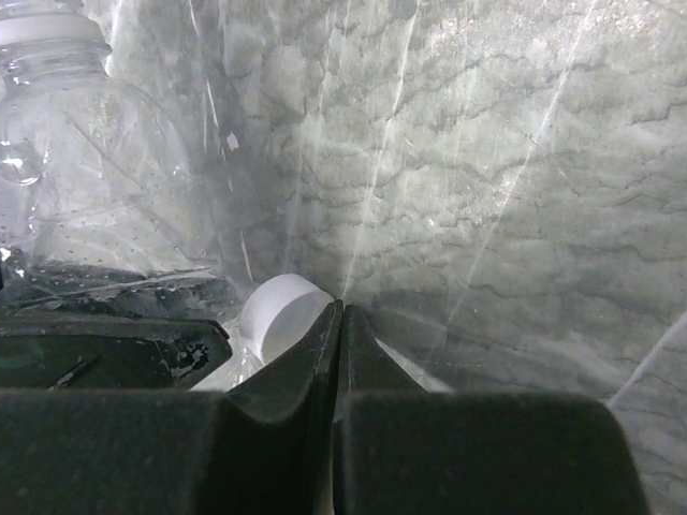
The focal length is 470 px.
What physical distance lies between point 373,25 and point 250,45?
0.05m

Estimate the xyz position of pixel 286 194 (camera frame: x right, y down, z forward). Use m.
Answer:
(-0.019, -0.021, 0.156)

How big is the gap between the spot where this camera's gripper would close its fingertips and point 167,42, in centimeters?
12.1

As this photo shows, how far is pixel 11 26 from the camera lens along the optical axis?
4.79 inches

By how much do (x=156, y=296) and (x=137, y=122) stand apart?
50 mm

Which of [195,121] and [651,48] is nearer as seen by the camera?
[651,48]

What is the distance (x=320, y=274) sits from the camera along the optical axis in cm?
16.0

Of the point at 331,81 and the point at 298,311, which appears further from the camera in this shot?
the point at 298,311

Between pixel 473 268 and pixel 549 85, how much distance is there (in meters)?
0.04

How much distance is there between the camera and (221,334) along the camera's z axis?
14.1 centimetres

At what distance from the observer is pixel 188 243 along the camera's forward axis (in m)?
0.14

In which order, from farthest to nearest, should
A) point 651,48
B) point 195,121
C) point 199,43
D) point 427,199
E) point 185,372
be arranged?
point 195,121
point 199,43
point 185,372
point 427,199
point 651,48

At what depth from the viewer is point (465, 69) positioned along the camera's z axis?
9.3 cm

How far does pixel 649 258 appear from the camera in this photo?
80 millimetres

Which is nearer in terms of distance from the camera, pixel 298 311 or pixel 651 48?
pixel 651 48

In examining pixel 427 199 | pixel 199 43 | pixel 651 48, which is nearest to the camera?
pixel 651 48

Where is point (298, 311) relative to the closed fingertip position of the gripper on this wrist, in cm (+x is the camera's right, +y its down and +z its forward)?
(-1.5, -0.1, 0.1)

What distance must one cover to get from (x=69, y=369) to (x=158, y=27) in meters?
0.13

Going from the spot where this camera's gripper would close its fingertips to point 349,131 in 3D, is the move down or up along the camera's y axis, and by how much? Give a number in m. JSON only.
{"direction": "up", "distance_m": 0.051}

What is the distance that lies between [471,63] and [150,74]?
0.15 metres

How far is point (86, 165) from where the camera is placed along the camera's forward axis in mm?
127

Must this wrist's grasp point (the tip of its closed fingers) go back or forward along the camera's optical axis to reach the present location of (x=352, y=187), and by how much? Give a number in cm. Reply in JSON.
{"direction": "back", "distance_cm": 1.9}

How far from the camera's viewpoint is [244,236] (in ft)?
0.62

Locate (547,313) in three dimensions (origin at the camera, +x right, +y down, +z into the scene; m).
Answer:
(0.045, 0.012, 0.100)

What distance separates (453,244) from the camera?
0.367ft

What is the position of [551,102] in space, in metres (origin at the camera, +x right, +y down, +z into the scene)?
(0.038, -0.028, 0.083)
